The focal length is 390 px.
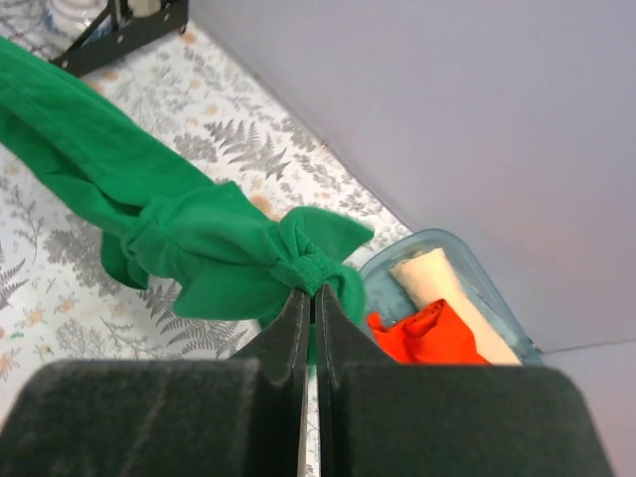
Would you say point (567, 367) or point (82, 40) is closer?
point (82, 40)

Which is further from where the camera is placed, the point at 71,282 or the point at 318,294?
the point at 71,282

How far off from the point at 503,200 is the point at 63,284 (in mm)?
625

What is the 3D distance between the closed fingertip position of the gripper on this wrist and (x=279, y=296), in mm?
42

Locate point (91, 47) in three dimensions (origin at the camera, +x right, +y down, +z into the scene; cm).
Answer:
(-32.6, -28.2, 55.5)

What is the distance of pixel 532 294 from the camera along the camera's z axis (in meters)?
0.66

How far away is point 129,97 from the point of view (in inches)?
24.64

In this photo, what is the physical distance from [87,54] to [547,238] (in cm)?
72.4

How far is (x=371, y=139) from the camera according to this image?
0.67 metres

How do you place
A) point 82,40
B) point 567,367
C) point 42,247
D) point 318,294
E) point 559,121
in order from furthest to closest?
point 567,367
point 82,40
point 42,247
point 559,121
point 318,294

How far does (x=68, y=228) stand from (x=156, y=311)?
0.17 m

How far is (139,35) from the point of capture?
2.025ft

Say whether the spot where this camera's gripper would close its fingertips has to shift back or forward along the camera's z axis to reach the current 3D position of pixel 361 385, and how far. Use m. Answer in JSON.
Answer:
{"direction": "back", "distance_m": 0.115}

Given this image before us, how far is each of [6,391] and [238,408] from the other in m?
0.56

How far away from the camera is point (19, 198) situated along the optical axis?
20.41 inches

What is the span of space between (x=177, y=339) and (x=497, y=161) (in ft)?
1.67

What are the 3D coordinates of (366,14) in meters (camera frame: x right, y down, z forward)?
(0.067, -0.319, 0.540)

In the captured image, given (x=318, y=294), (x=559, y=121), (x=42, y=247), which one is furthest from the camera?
(x=42, y=247)

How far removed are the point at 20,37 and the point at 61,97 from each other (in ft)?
1.37

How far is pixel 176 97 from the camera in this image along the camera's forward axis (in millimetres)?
656

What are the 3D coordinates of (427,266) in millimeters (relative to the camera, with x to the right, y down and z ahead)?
(176, 39, 630)

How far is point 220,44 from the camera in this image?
729 millimetres

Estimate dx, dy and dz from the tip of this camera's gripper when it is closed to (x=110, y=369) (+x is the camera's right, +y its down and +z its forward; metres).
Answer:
(-0.017, -0.008, -0.115)

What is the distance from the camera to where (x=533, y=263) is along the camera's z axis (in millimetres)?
618

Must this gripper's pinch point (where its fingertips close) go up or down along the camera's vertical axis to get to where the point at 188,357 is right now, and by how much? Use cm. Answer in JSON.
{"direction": "down", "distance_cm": 13.4}

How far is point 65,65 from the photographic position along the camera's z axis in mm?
537
